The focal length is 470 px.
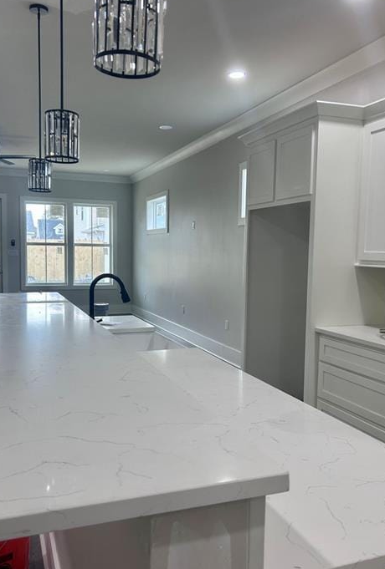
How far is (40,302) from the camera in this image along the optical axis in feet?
10.3

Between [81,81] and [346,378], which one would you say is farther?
[81,81]

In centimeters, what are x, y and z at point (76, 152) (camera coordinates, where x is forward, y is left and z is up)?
(251, 63, 71)

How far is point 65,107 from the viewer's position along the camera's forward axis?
5.08 metres

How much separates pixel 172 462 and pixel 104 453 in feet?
0.35

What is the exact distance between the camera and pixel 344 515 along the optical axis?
0.91 meters

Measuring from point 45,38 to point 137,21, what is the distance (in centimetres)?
248

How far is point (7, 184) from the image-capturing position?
8963 millimetres

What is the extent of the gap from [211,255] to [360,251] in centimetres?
316

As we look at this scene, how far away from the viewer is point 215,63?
3717mm

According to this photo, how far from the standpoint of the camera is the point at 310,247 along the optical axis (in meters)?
3.04

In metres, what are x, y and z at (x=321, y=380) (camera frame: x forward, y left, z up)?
(3.08, -0.85, -0.64)

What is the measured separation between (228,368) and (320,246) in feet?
4.76

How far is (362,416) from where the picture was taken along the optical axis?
2.77 meters

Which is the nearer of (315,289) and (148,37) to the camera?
(148,37)

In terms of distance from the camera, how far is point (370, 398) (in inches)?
107

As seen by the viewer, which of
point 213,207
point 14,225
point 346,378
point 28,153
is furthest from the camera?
point 14,225

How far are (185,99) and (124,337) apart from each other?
2617 mm

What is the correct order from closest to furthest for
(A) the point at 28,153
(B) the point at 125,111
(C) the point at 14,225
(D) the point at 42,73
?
(D) the point at 42,73 < (B) the point at 125,111 < (A) the point at 28,153 < (C) the point at 14,225

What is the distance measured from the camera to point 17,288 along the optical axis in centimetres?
915

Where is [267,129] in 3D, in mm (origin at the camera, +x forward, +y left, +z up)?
(3481, -559, 1156)

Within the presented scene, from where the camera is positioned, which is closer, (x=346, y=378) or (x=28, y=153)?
(x=346, y=378)

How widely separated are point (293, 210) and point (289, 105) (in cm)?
119
